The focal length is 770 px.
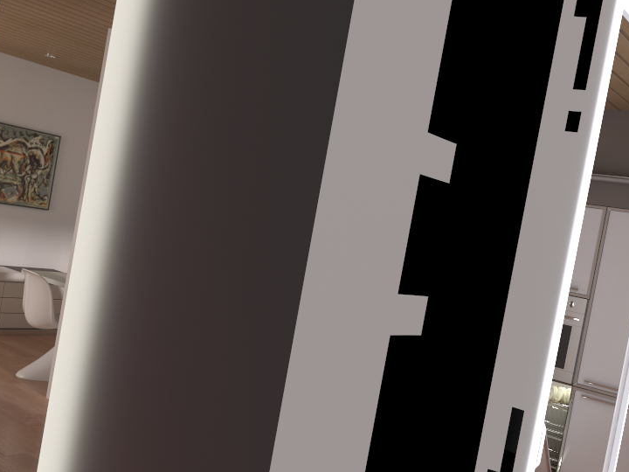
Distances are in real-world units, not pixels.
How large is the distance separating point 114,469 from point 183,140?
74 centimetres

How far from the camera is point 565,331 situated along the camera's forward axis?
17.5 feet

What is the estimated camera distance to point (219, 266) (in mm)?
1558

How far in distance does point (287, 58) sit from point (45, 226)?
732 centimetres

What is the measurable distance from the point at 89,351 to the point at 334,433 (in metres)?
0.61

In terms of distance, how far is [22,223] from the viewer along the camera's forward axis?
8025 millimetres

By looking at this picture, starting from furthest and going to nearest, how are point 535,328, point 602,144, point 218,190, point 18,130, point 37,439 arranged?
point 18,130 > point 602,144 > point 37,439 > point 535,328 > point 218,190

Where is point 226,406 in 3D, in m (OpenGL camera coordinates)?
(-0.17, -0.33, -1.51)

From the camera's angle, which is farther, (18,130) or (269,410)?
(18,130)

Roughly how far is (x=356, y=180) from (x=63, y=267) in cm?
756

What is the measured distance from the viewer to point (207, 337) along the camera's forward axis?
156 centimetres

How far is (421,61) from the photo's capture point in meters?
1.63

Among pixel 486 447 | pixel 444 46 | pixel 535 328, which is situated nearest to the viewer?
pixel 444 46

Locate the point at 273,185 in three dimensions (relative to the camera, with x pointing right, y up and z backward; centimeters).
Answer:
(-8, 10, -149)

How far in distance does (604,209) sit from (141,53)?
4213 mm

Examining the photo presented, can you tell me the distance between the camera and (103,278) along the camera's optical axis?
69.9 inches

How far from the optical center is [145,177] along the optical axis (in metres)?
1.72

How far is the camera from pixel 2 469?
13.4ft

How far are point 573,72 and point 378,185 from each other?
1.03m

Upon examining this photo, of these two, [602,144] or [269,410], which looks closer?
[269,410]

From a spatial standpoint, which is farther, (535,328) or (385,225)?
(535,328)

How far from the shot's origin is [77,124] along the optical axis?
8374mm

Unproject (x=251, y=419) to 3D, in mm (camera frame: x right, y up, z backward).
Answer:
(-121, -351, -1471)
